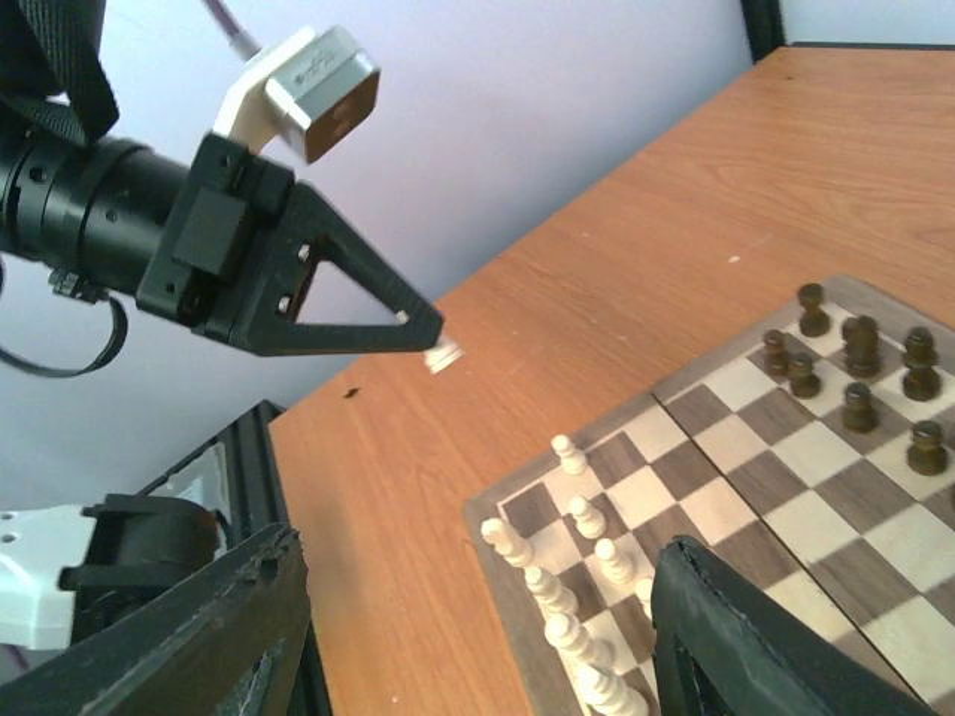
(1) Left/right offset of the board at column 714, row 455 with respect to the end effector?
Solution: Something like 127 millimeters right.
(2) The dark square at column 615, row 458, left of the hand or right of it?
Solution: My answer: right.
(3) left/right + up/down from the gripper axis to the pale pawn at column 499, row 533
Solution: Aligning the claw with the pale pawn at column 499, row 533 in gripper coordinates takes 8 millimeters right and 158 millimeters down.
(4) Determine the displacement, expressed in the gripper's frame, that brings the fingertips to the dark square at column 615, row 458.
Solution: Go 79 millimeters right, 146 millimeters down and 215 millimeters forward.
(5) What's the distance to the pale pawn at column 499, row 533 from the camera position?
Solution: Roughly 315 millimeters.
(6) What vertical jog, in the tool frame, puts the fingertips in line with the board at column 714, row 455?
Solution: For the arm to point straight at the board at column 714, row 455, its up/down shift in the tool frame is 126 millimeters down.
